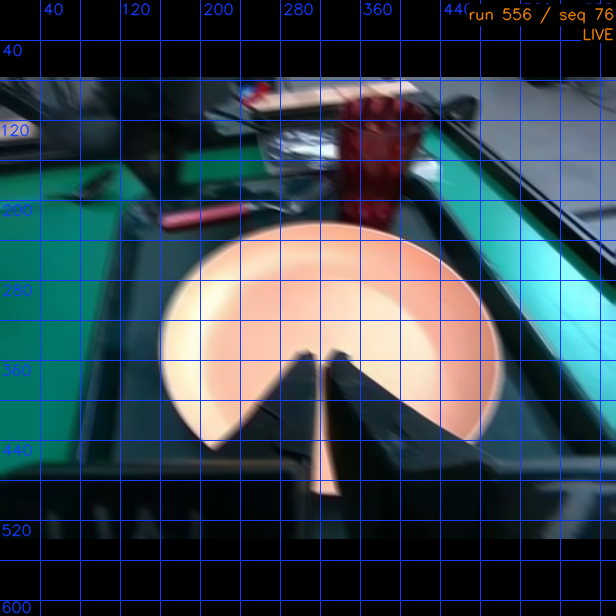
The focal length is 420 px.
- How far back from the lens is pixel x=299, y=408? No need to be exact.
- 3 inches
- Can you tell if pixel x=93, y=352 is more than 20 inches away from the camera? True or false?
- false
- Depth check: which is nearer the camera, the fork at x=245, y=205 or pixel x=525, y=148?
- the fork at x=245, y=205
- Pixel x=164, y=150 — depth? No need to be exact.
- 13 inches
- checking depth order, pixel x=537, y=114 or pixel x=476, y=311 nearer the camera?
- pixel x=476, y=311
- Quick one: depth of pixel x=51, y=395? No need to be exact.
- 12 inches
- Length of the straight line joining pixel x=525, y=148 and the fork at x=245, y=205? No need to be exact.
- 90 inches
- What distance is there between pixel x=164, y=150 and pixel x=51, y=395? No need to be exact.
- 8 inches
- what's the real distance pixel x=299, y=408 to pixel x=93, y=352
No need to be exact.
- 11 inches
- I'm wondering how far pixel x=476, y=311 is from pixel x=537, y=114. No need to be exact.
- 110 inches
